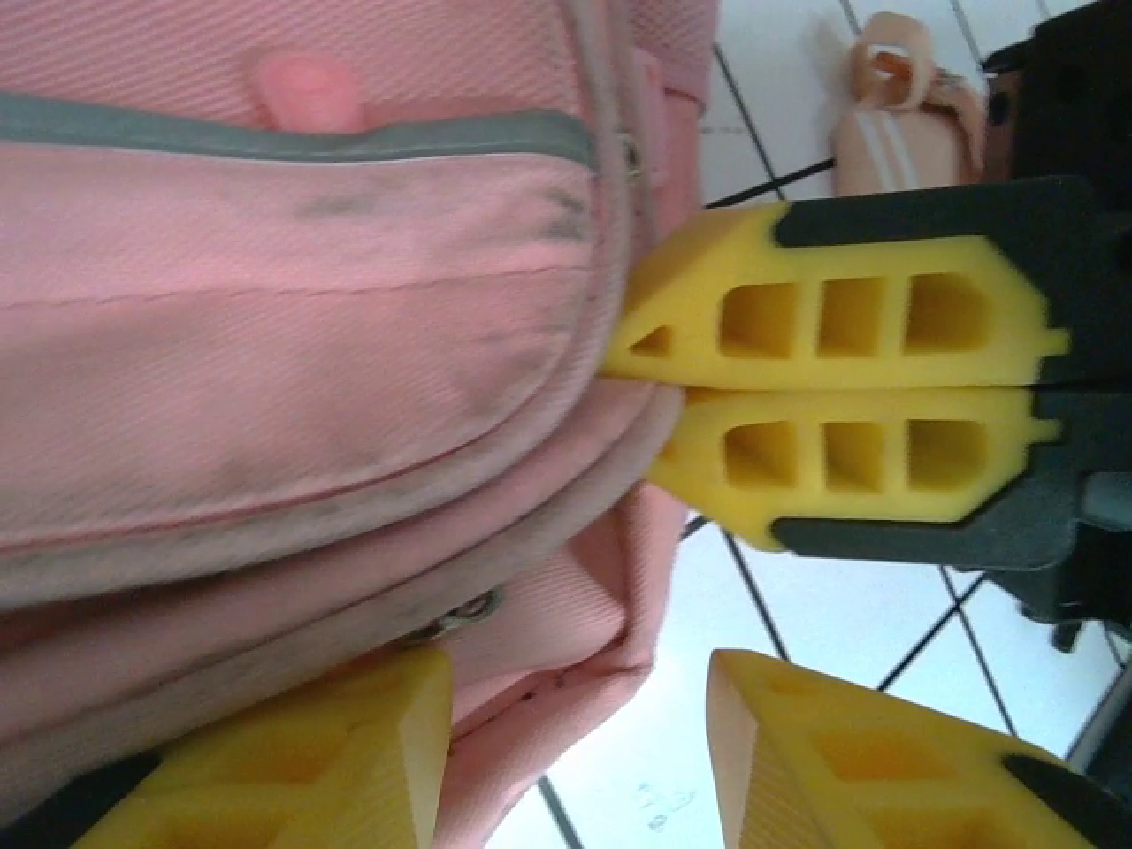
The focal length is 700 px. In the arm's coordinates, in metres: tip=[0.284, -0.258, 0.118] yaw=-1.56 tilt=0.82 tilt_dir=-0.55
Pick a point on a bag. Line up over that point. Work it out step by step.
Bag: at (321, 243)
Going straight down, the gripper lands at: (508, 666)
Offset right in the picture ≈ -0.037 m
Offset up in the picture ≈ 0.054 m
Picture right, in the arm's axes = (cos(yaw), sin(yaw)) = (cos(-1.56), sin(-1.56)) = (0.011, -1.000)
Picture up, in the arm's axes = (-sin(yaw), cos(yaw)) = (1.000, 0.011)
Move = offset right · picture right + offset up · picture up = -0.037 · (0.011, -1.000) + 0.054 · (1.000, 0.011) = (0.054, 0.038) m
New position = tip + move = (0.284, -0.258) + (0.054, 0.038) = (0.338, -0.220) m
Distance to move = √(0.054² + 0.038²) = 0.066 m
Already lined up (within 0.02 m)? 0.066 ≥ 0.02, so no
